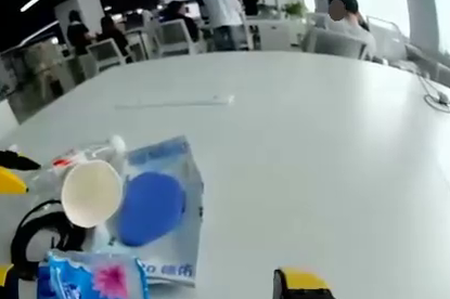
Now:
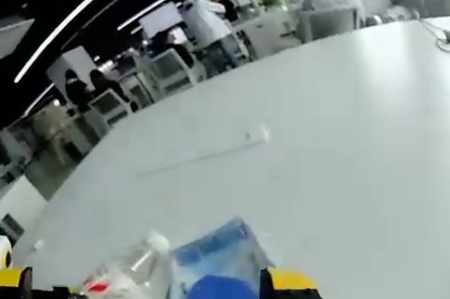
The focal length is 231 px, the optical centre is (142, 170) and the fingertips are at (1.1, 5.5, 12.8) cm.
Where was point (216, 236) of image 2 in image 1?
[162, 145]
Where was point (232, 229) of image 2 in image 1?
[176, 143]
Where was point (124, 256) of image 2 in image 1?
[89, 146]
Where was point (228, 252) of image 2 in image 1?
[168, 160]
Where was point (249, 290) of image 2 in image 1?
[177, 188]
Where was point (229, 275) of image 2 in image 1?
[164, 173]
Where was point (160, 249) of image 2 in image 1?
[118, 148]
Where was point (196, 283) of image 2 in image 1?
[138, 175]
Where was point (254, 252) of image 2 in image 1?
[187, 163]
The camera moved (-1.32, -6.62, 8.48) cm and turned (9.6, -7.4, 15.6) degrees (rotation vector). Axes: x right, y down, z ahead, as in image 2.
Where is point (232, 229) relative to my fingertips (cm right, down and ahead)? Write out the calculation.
Match in image 1: (176, 143)
Lens distortion: too large to triangulate
Estimated depth ~ 23.1 cm
Right of the camera ~ 9.8 cm
Down from the camera ~ 6.4 cm
From the fingertips = (right, down, depth) - fingertips = (9.8, 6.4, 23.1) - (1.1, 5.5, 12.8) = (8.7, 0.9, 10.3) cm
Would the fingertips close on that exact spot? no
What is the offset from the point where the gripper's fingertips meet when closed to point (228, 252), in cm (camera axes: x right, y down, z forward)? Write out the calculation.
Match in image 1: (168, 160)
Lens distortion: too large to triangulate
Estimated depth ~ 22.7 cm
Right of the camera ~ 9.3 cm
Down from the camera ~ 9.0 cm
From the fingertips = (right, down, depth) - fingertips = (9.3, 9.0, 22.7) - (1.1, 5.5, 12.8) = (8.2, 3.5, 9.9) cm
Would the fingertips close on that exact spot? no
